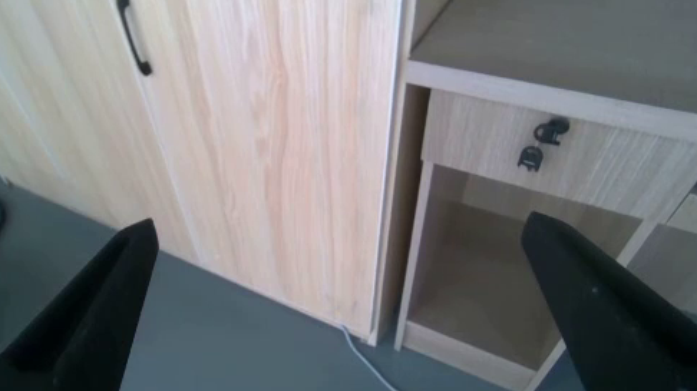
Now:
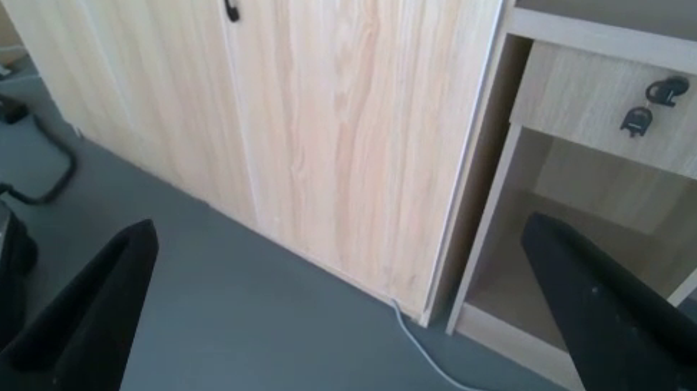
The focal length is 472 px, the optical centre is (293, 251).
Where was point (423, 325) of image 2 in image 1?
[372, 345]
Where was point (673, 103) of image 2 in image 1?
[558, 142]
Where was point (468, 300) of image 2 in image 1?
[410, 318]
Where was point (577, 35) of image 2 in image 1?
[467, 84]
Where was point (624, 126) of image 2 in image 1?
[521, 163]
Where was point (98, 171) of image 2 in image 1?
[30, 219]
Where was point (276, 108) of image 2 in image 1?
[200, 153]
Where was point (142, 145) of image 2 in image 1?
[73, 191]
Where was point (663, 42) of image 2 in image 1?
[541, 90]
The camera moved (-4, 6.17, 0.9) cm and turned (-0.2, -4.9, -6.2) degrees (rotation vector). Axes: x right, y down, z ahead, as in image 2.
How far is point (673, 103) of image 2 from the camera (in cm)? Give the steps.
Same point in image 1: (558, 142)
Lens distortion: small
With the camera's turn undone = (558, 142) rotated by (0.2, 4.9, 6.2) degrees = (625, 167)
Disparity in y = 167 - 103 = 64 px
Pixels from centre = 167 - 251 = -84 px
Depth = (focal length * move down - pixels from centre * move ahead) / disparity = (472 * 6.17 - (-84) * 0.9) / 64 = (2912.24 - (-75.6)) / 64 = 2987.84 / 64 = 46.7 cm
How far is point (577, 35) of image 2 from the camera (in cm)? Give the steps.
Same point in image 1: (467, 84)
Lens distortion: small
With the camera's turn undone = (467, 84) rotated by (0.2, 4.9, 6.2) degrees = (533, 99)
Disparity in y = 99 - 35 = 64 px
Pixels from centre = 99 - 251 = -152 px
Depth = (focal length * move down - pixels from centre * move ahead) / disparity = (472 * 6.17 - (-152) * 0.9) / 64 = (2912.24 - (-136.8)) / 64 = 3049.04 / 64 = 47.6 cm
